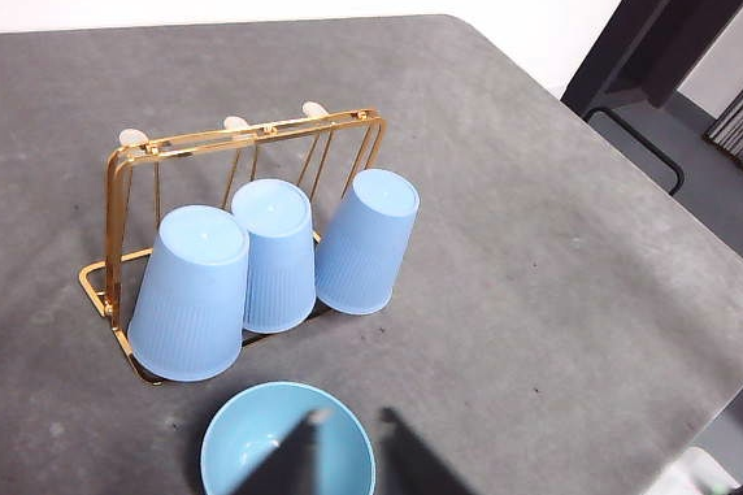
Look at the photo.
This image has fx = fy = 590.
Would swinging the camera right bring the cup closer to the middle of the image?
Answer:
no
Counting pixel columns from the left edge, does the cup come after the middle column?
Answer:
no
